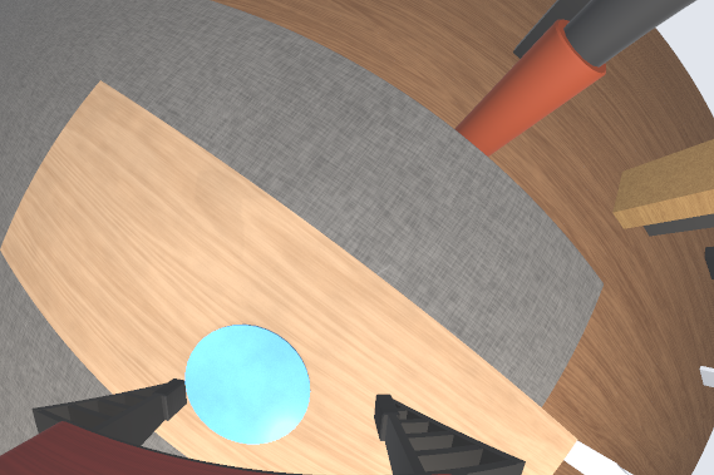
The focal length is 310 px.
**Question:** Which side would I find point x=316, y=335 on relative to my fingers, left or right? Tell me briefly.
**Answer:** That's right.

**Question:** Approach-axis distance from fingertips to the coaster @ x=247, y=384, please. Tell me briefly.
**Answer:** Roughly 88 mm.

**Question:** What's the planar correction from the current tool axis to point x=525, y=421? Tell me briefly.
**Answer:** Correction is 196 mm to the right and 83 mm down.

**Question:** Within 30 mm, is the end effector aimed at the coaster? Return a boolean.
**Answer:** False

